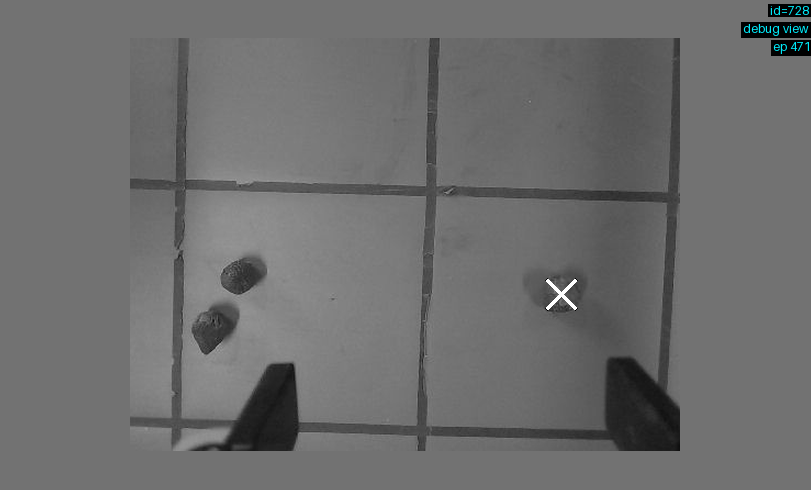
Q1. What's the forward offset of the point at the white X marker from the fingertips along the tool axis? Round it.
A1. Something like 0.31 m.

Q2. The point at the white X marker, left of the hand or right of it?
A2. Easy: right.

